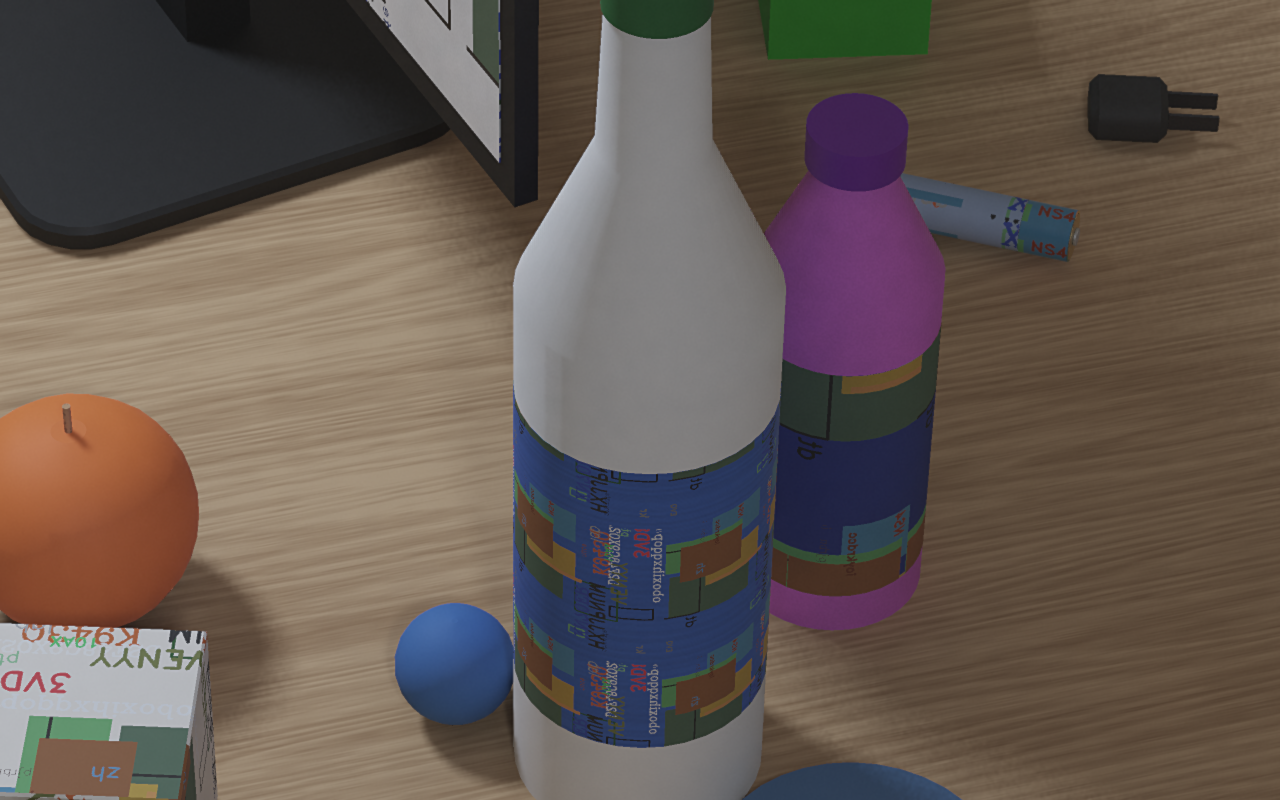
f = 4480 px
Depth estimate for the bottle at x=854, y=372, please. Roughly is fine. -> 1.3 m
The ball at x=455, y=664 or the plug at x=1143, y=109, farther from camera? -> the plug
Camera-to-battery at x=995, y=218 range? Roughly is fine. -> 1.5 m
